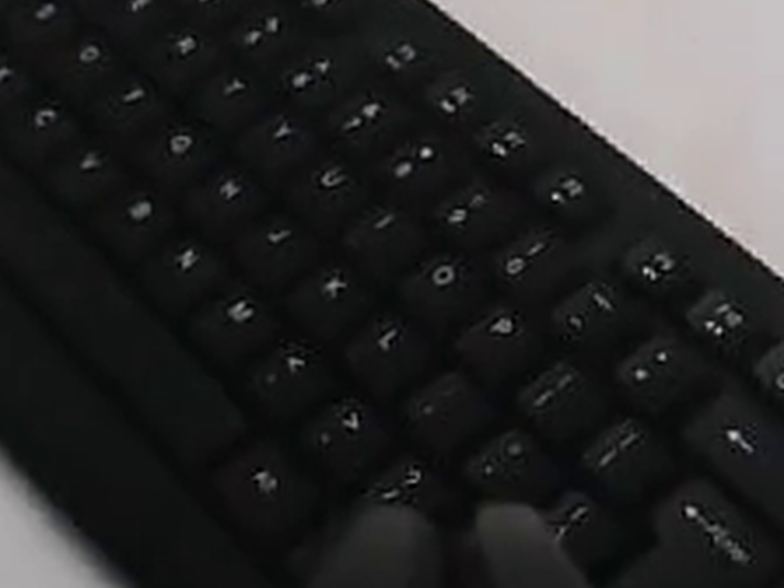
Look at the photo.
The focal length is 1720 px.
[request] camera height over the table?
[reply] 32.3 cm
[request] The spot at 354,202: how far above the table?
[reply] 2.1 cm
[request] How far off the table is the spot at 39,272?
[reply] 1.8 cm
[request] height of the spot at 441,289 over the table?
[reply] 2.2 cm
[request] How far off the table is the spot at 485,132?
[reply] 2.3 cm
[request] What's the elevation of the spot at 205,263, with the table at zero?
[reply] 2.0 cm
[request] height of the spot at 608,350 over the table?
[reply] 2.1 cm
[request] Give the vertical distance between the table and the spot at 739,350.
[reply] 2.3 cm
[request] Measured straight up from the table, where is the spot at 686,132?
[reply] 0.0 cm
